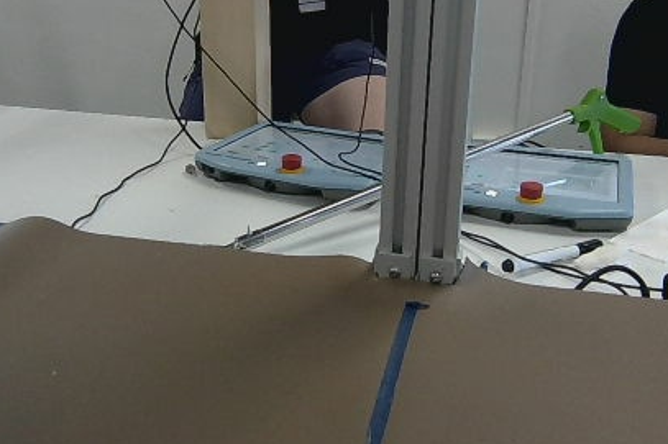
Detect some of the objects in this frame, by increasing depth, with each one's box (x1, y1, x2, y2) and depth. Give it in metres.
white marker pen: [501, 239, 602, 275], 0.858 m
green grabber tool: [231, 88, 640, 249], 1.132 m

